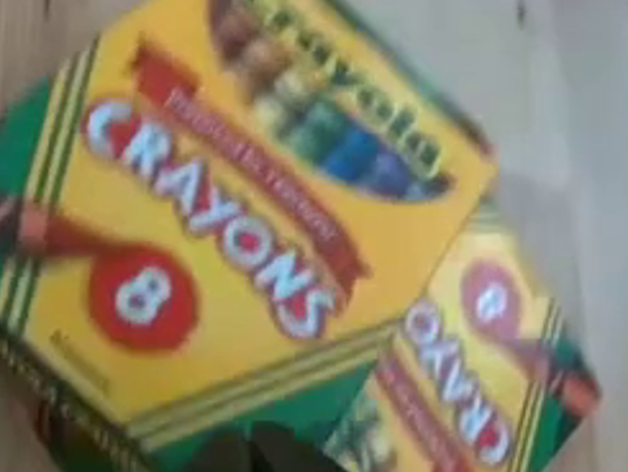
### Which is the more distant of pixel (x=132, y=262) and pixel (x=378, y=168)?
pixel (x=378, y=168)

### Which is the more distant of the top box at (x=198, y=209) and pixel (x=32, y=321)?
the top box at (x=198, y=209)

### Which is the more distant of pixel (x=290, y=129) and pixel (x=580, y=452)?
pixel (x=580, y=452)

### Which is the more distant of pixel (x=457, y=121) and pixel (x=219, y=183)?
pixel (x=457, y=121)

